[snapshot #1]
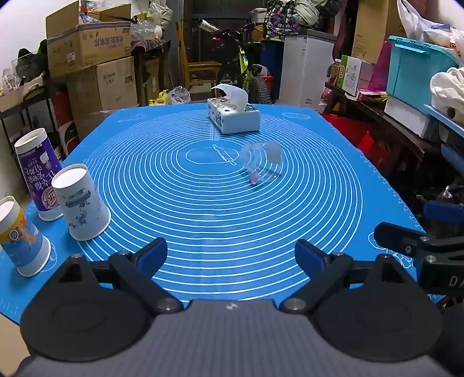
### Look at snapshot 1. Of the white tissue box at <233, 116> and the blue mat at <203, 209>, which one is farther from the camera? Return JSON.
{"value": "white tissue box"}

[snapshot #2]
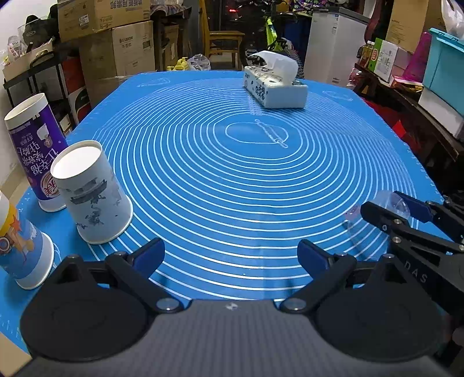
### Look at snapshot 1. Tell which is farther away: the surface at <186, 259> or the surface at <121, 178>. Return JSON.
{"value": "surface at <121, 178>"}

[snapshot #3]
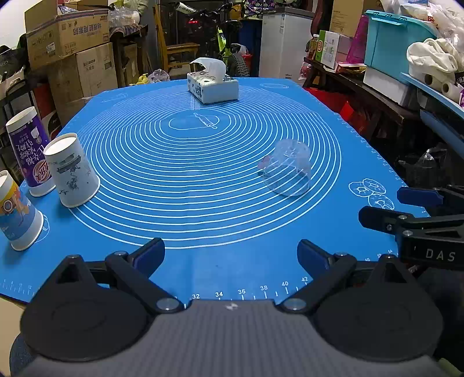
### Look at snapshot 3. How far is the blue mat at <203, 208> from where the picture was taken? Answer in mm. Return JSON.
{"value_mm": 232}

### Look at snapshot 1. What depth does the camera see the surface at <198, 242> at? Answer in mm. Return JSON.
{"value_mm": 234}

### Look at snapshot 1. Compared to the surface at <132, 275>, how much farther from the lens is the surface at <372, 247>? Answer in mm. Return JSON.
{"value_mm": 156}

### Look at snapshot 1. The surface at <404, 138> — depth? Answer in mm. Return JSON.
{"value_mm": 564}

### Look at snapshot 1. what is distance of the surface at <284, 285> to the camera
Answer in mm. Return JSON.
{"value_mm": 194}

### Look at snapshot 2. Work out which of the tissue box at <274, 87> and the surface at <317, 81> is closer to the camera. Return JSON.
{"value": "tissue box at <274, 87>"}

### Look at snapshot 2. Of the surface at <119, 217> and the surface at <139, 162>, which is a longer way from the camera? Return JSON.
{"value": "surface at <139, 162>"}

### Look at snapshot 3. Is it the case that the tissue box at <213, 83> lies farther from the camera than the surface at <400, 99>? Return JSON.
{"value": false}

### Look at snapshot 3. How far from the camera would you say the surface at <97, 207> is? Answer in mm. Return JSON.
{"value_mm": 225}

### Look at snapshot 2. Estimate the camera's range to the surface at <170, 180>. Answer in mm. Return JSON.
{"value_mm": 234}

